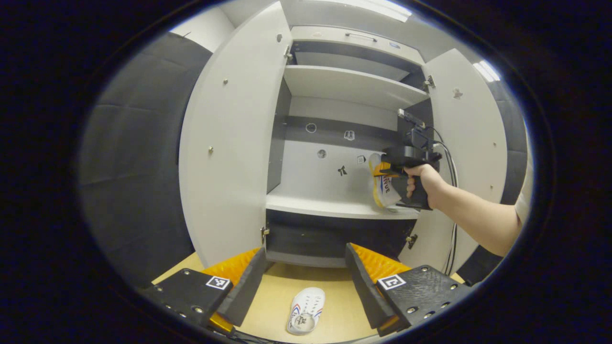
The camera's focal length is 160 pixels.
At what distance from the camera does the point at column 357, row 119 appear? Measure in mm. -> I'd estimate 640 millimeters.
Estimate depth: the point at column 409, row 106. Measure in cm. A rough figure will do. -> Looks like 50 centimeters.
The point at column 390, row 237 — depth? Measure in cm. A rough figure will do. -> Somewhere near 50 centimeters.
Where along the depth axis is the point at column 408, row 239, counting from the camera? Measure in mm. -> It's roughly 372 millimeters from the lens.
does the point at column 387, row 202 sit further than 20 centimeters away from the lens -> Yes
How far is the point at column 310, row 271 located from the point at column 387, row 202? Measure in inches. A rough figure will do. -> I'd say 16 inches.
